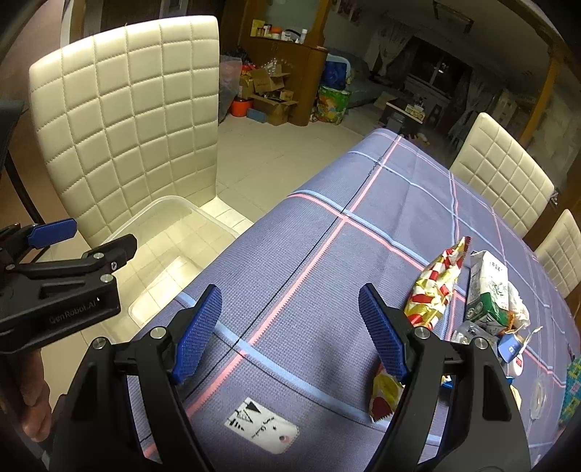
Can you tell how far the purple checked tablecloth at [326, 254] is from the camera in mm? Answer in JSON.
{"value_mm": 199}
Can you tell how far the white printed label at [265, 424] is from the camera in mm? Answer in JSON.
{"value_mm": 102}
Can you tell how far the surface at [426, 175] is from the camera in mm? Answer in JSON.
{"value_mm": 368}
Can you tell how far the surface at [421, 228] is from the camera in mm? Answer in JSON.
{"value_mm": 257}
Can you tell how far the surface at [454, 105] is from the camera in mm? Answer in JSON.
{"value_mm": 3600}
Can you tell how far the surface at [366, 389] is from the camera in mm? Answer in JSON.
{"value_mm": 127}
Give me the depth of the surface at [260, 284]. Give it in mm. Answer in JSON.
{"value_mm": 168}
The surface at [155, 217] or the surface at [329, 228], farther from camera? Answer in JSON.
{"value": "surface at [155, 217]"}
